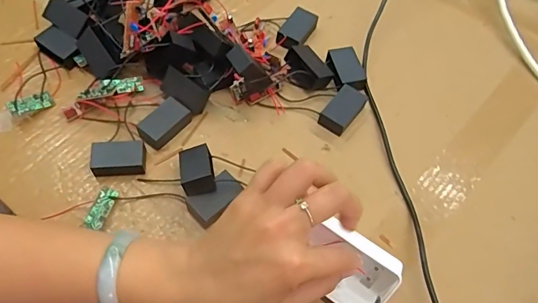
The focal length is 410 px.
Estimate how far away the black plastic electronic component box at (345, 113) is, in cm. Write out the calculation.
Endpoints: (358, 90), (326, 129)
Physical span ≈ 5.3 cm
Span in pixels = √((358 - 326)² + (129 - 90)²) = 50 px
Distance = focal length · physical span / span in pixels = 410 · 5.3 / 50 = 43.5 cm
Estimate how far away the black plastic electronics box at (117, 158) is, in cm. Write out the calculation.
Endpoints: (89, 160), (146, 157)
Physical span ≈ 5.4 cm
Span in pixels = √((146 - 89)² + (160 - 157)²) = 57 px
Distance = focal length · physical span / span in pixels = 410 · 5.4 / 57 = 38.8 cm
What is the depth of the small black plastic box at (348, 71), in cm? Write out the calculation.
Endpoints: (340, 48), (358, 90)
Physical span ≈ 5.0 cm
Span in pixels = √((358 - 340)² + (90 - 48)²) = 46 px
Distance = focal length · physical span / span in pixels = 410 · 5.0 / 46 = 44.6 cm
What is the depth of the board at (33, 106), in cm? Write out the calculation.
Endpoints: (8, 111), (53, 99)
Physical span ≈ 4.8 cm
Span in pixels = √((53 - 8)² + (111 - 99)²) = 47 px
Distance = focal length · physical span / span in pixels = 410 · 4.8 / 47 = 41.9 cm
